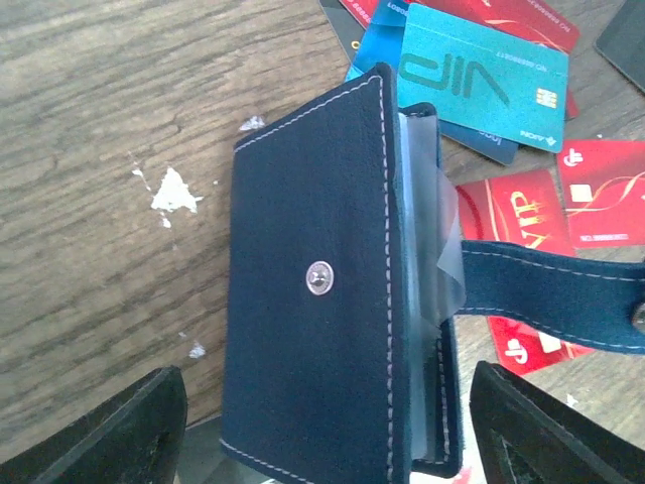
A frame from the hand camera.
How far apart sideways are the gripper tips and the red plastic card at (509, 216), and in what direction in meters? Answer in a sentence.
The sideways correction needed to align the end effector with the red plastic card at (509, 216) is 0.082 m to the right.
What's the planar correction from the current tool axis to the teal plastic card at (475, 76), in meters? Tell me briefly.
You'd move 0.069 m to the right and 0.066 m up.
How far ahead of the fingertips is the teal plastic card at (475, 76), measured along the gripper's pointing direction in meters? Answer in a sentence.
In the gripper's forward direction, the gap from the tips to the teal plastic card at (475, 76) measures 0.128 m.
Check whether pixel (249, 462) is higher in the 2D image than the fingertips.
No.
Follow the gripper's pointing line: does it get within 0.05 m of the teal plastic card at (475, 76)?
No.
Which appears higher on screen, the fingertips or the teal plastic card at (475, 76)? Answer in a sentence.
In the 2D image, the teal plastic card at (475, 76) appears higher than the fingertips.
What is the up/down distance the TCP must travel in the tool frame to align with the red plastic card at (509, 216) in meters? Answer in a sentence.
Seen from the wrist camera, the red plastic card at (509, 216) sits off the gripper axis vertically, at 0.009 m up.
